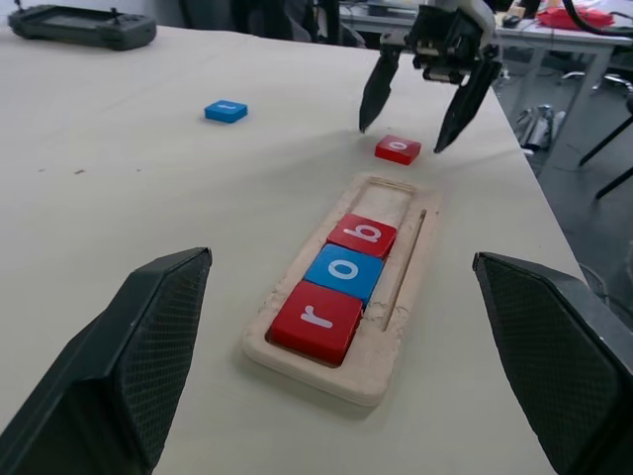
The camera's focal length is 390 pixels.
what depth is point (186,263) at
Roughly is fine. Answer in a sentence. In this image, the depth of point (186,263) is roughly 3 inches.
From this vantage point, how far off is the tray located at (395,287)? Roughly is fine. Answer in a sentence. The estimated depth of the tray located at (395,287) from the camera is 8 inches.
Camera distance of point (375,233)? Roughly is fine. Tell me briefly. Point (375,233) appears at a camera distance of 9 inches.
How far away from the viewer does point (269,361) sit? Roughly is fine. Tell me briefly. Judging by eye, point (269,361) is 6 inches from the camera.
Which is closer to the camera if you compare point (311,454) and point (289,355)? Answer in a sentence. Of point (311,454) and point (289,355), the shallower in depth is point (311,454).
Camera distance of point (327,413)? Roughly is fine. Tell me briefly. The camera is separated from point (327,413) by 6 inches.
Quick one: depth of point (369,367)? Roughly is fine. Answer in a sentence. The distance from the camera to point (369,367) comes out to 6 inches.
